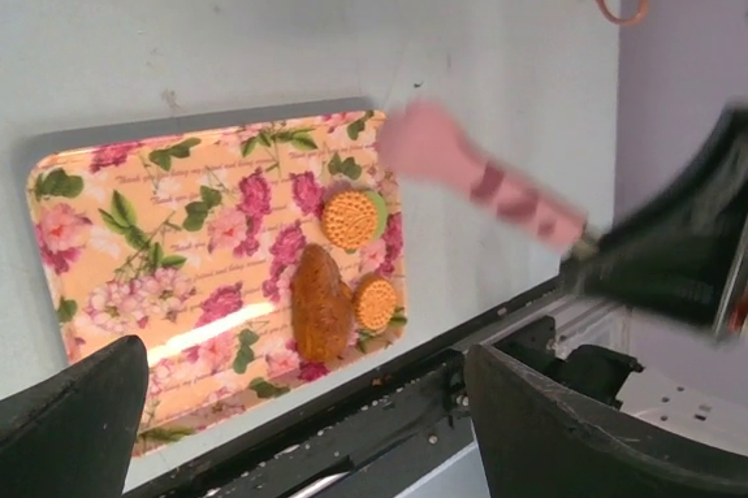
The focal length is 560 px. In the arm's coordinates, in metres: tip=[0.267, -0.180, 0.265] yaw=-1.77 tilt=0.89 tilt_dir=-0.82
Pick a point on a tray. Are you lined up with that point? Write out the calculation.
Tray: at (177, 221)
Spot straight below the gripper: (66, 250)
Error right in the image ≈ 0.075 m
Error up in the image ≈ 0.014 m
Image right, in the arm's axes = (cos(yaw), sin(yaw)) = (cos(-1.77), sin(-1.77)) = (-0.198, -0.980)
Image up, in the arm's axes = (-sin(yaw), cos(yaw)) = (0.980, -0.198)
Move = error right × image right + error up × image up = 0.075 × (-0.198, -0.980) + 0.014 × (0.980, -0.198) = (-0.001, -0.076) m
Target = tip + move = (0.267, -0.180) + (-0.001, -0.076) = (0.266, -0.256) m
Length of the move = √((-0.001)² + (-0.076)²) = 0.076 m
Lined up (within 0.02 m)? 0.076 ≥ 0.02, so no
